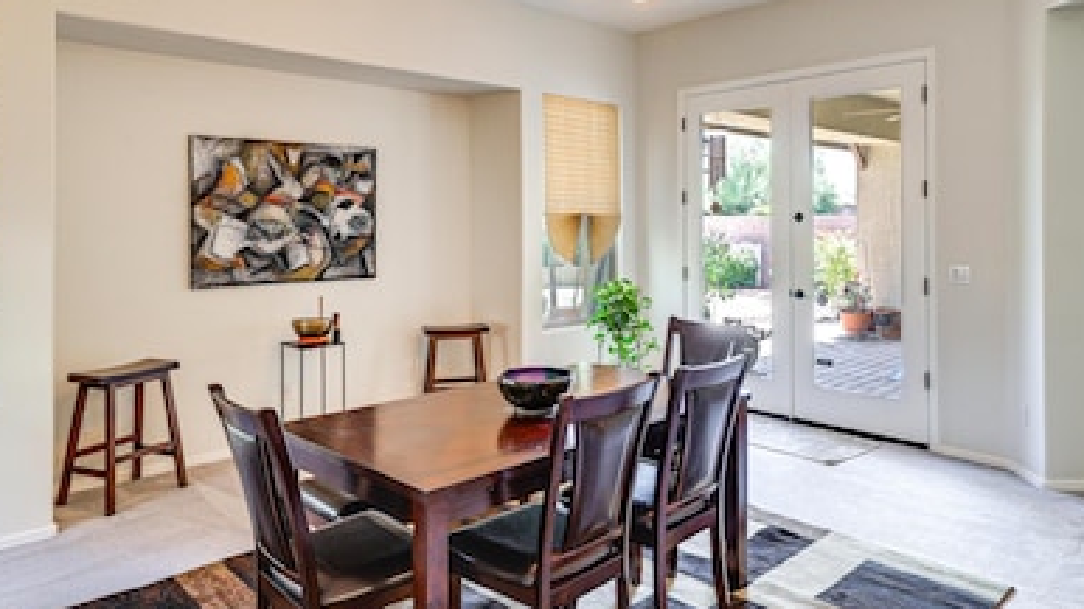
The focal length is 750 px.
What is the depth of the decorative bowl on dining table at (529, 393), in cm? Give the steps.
Endpoints: (496, 383), (571, 383)
True size: about 25.3 cm
Size in pixels = 571 - 496 = 75 px
Distance = focal length * true size / size in pixels = 750 * 25.3 / 75 = 253.0 cm
